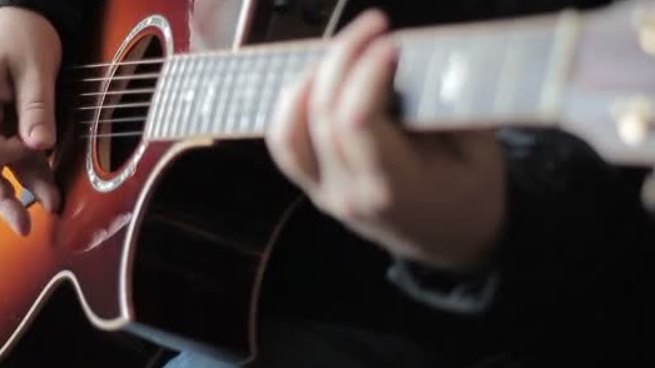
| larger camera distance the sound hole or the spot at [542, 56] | sound hole |
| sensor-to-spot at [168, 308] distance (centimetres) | 89.4 |
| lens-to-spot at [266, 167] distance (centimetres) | 85.4 |
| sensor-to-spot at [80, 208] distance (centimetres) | 96.9 |
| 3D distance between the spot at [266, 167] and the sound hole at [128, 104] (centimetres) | 12.9 |
